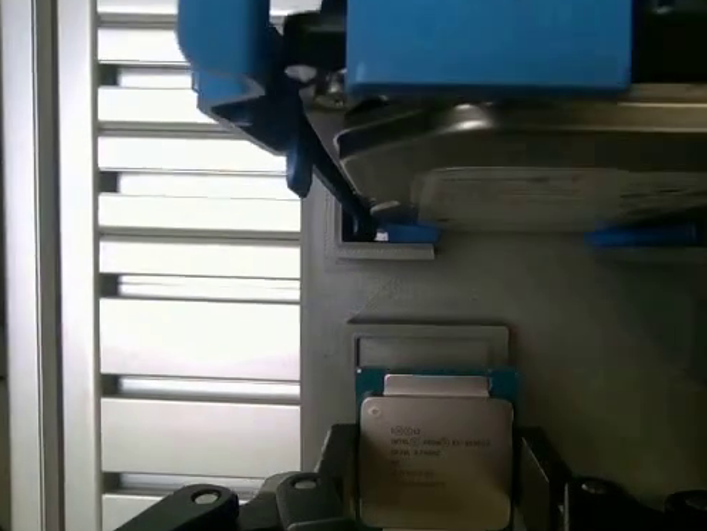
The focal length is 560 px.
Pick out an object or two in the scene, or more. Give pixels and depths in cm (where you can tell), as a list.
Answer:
- hard drive (575, 184)
- cpu (436, 460): 13.9 cm

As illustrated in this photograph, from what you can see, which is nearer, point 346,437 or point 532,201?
point 532,201

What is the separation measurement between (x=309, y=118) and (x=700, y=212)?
0.114m

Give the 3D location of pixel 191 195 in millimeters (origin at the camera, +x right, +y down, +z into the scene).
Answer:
(-61, -26, 217)

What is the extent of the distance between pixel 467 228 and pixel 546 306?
0.043 metres

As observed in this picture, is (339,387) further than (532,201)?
Yes

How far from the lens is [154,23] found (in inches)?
8.47

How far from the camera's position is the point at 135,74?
0.716ft

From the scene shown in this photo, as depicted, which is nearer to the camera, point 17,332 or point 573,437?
point 573,437

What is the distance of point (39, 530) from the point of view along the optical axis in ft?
0.739

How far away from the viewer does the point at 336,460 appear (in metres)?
0.122

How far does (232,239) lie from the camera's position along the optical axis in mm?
216

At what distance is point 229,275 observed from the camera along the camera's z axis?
0.711 ft

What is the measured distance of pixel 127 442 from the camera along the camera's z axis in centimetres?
22.3

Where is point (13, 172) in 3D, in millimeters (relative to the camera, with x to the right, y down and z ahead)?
(-128, -35, 220)

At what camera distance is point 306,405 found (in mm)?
211

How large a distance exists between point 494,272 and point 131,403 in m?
0.149

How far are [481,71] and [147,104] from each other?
194 mm
